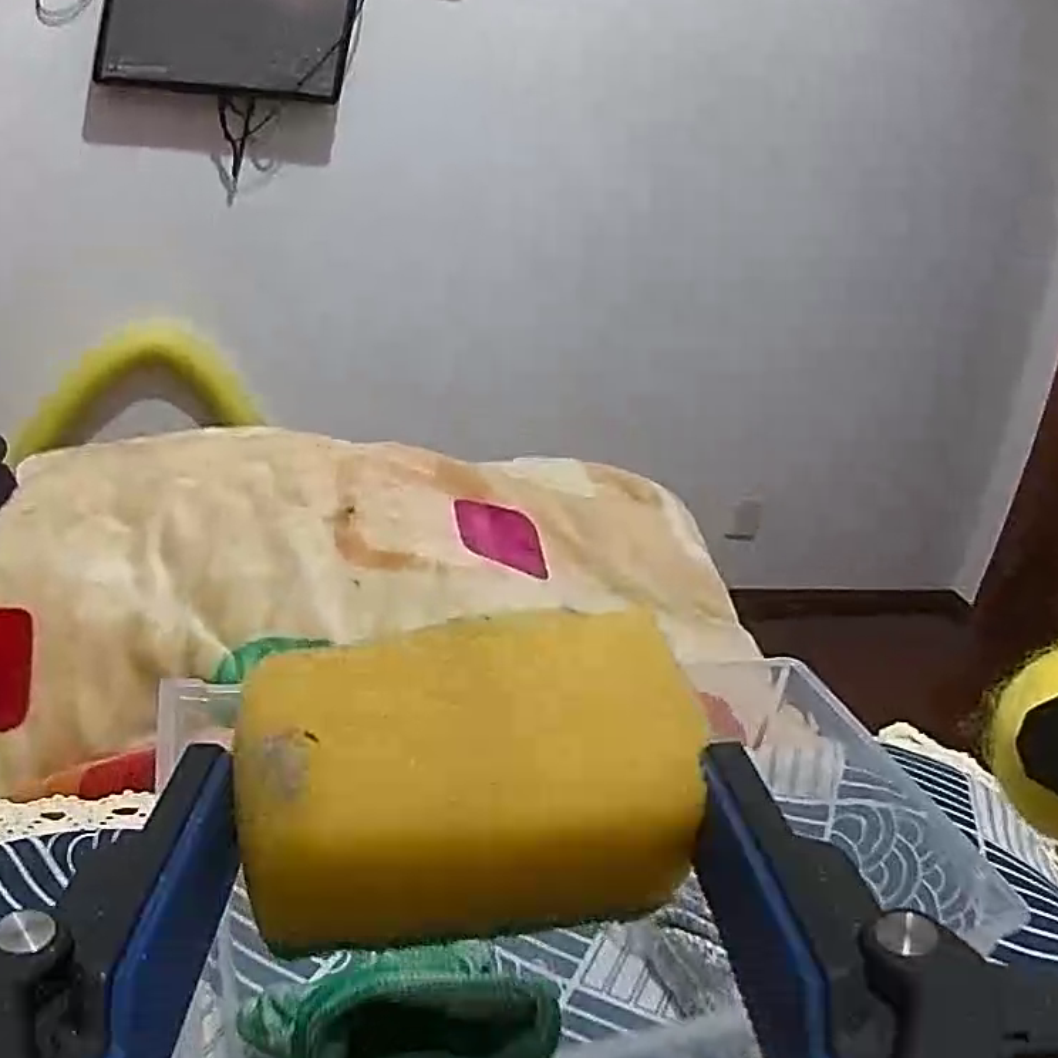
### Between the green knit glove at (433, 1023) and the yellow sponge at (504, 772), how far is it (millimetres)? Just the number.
95

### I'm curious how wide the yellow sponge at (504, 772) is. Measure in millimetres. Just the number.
42

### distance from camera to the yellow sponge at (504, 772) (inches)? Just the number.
4.0

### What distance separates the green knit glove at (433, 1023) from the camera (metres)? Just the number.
0.163

